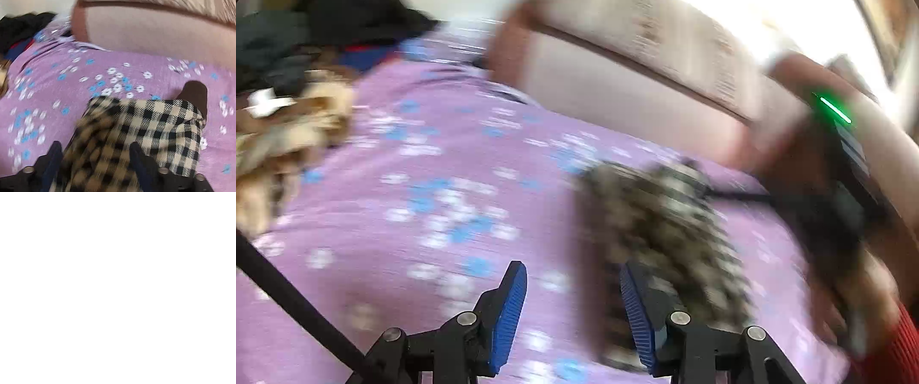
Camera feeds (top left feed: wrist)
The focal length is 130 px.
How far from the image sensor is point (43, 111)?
0.310 m

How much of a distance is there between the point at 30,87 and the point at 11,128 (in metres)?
0.150

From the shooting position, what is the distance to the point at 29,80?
1.269 feet

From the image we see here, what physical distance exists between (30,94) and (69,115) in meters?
0.173

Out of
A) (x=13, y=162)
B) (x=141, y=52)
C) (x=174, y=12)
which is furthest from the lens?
(x=141, y=52)

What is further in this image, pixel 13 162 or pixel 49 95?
pixel 49 95

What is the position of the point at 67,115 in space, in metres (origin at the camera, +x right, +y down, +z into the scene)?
(-0.119, 0.045, 0.299)

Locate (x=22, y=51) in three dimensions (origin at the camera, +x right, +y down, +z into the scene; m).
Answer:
(-0.434, -0.222, 0.482)

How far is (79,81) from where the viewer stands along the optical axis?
367 mm

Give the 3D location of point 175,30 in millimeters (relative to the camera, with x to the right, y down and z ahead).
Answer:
(194, -212, 367)

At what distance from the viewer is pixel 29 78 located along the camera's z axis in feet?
1.286

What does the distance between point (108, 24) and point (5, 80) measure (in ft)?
1.463

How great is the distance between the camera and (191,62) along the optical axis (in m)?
0.402

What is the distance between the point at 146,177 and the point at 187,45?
441 mm

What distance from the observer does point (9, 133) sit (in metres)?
0.267

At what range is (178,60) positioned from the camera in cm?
41.0

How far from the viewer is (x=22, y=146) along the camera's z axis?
0.812 ft

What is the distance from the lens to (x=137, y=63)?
40.3 centimetres

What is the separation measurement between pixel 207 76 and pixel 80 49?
0.460 m

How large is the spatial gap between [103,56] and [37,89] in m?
0.241

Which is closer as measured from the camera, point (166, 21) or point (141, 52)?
point (166, 21)

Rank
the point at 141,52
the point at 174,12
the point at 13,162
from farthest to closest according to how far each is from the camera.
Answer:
the point at 141,52, the point at 174,12, the point at 13,162

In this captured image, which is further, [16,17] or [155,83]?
[16,17]
